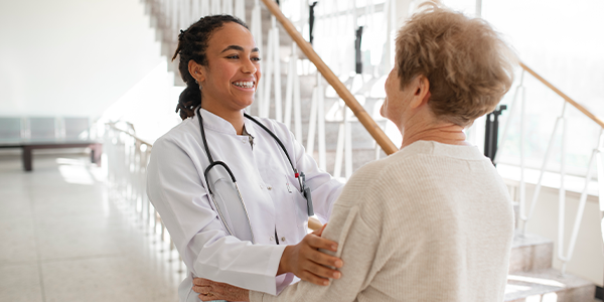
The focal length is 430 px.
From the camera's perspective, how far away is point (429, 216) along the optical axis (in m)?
0.73

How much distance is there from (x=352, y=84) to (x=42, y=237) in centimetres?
315

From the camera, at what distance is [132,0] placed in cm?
934

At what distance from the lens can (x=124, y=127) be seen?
26.1 feet

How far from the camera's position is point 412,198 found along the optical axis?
731 mm

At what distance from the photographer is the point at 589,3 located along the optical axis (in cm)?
337

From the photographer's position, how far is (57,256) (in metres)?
3.49

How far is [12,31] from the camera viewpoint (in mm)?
8391

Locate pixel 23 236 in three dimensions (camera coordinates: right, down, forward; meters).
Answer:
(-2.57, 0.78, 3.94)

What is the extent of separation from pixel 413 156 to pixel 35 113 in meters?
9.80

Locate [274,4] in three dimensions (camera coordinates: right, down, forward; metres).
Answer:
(-0.16, -0.86, 2.52)

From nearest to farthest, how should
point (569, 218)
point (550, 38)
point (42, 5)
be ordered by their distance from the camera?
point (569, 218), point (550, 38), point (42, 5)

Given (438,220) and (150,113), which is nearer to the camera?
(438,220)

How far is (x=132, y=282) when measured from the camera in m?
3.03

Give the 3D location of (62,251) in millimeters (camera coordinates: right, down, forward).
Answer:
(-2023, 848, 3615)

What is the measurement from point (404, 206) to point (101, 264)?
128 inches

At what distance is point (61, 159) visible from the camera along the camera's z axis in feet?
28.9

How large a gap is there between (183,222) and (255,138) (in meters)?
0.40

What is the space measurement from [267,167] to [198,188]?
27cm

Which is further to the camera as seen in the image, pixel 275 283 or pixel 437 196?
pixel 275 283

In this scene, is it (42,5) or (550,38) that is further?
(42,5)

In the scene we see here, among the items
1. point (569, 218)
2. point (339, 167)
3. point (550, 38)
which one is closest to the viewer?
point (339, 167)

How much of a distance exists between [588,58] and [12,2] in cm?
965
